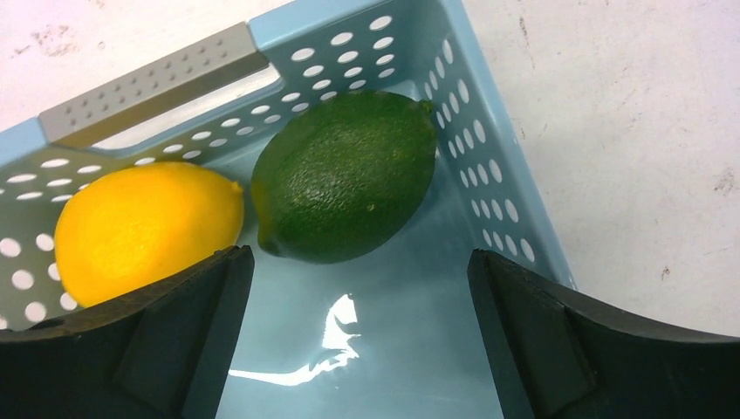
Say the depth of the grey handle at 222,58.

Approximately 4.8 inches

How far does the grey handle at 222,58 sit from the light-blue basket at 360,345?

Approximately 6.0 inches

Determine the physical width of the grey handle at 222,58.

Approximately 0.6 inches

Let me know the length of the grey handle at 222,58.

Approximately 3.1 inches

which is nearer, the yellow lemon at 155,216 or the light-blue basket at 360,345

The yellow lemon

